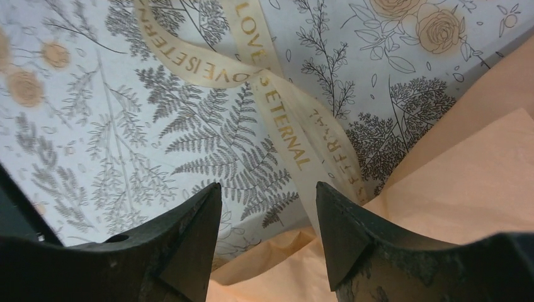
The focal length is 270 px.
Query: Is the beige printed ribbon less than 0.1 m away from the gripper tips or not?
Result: Yes.
